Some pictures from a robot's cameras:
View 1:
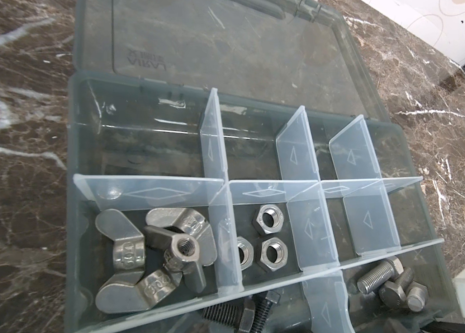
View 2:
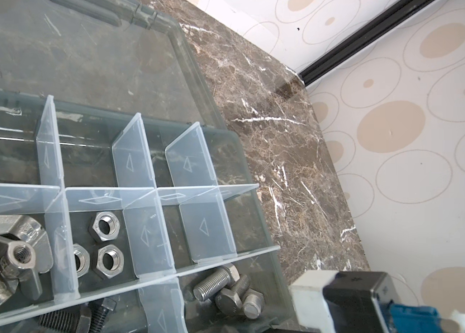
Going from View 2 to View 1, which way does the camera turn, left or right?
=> left
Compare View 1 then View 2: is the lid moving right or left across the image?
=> left
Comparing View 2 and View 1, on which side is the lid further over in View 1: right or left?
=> right
